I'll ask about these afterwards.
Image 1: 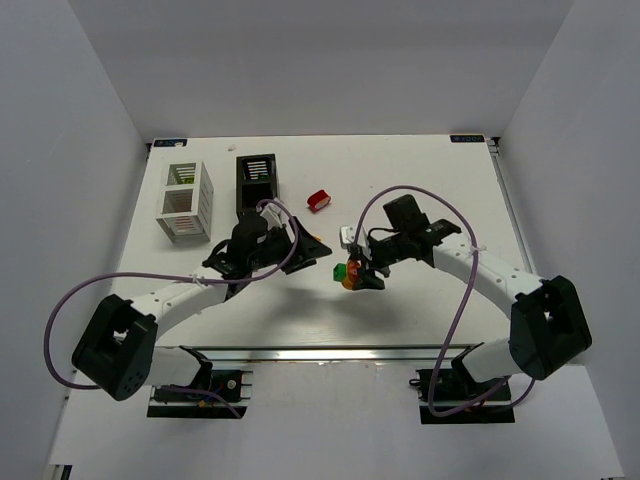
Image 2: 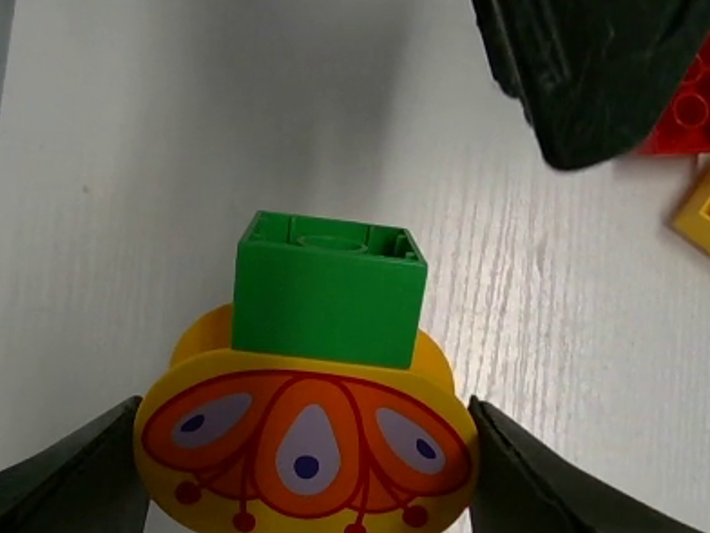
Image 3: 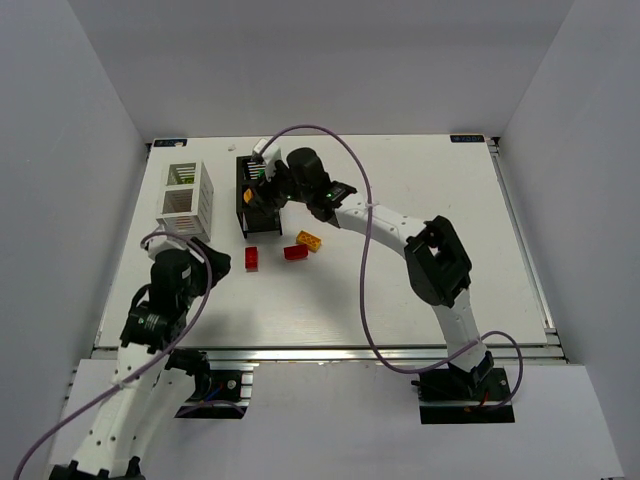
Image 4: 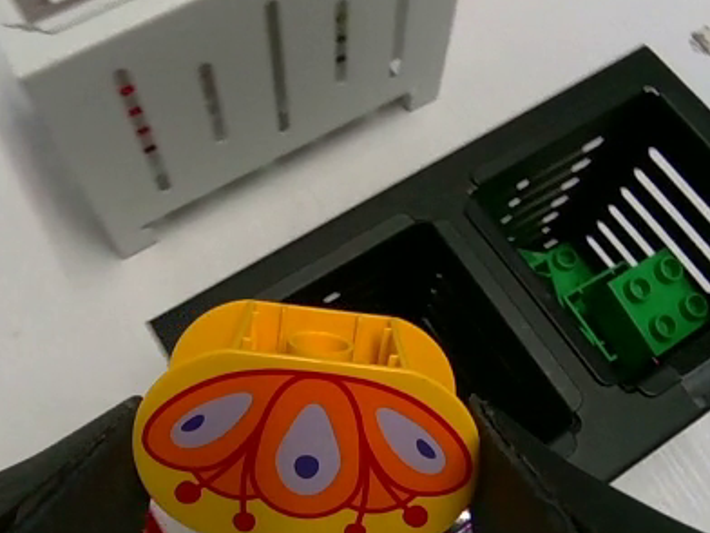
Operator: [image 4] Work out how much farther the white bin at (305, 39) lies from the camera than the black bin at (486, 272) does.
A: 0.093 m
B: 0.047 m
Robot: A
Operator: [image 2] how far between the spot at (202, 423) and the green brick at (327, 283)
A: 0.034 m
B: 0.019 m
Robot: A
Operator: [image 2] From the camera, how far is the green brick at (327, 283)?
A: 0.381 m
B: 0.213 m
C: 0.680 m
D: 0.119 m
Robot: D
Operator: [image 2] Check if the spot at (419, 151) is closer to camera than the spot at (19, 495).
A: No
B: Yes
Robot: A
